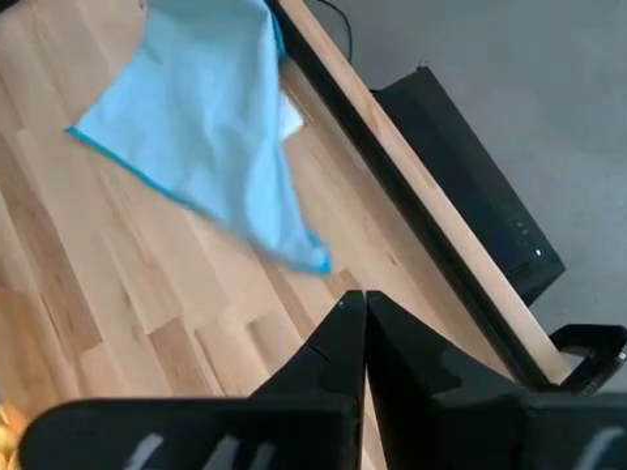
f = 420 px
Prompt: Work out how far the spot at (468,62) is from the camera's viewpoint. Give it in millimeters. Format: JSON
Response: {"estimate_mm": 1329}

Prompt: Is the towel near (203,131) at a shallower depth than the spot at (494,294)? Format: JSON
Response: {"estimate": false}

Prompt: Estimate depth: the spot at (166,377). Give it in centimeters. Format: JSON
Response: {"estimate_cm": 41.5}

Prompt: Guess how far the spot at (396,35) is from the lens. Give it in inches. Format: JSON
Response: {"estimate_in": 55.0}

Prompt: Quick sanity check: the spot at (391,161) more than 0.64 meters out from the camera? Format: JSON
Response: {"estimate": false}

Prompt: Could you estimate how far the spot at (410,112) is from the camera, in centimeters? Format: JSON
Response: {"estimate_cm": 94.4}

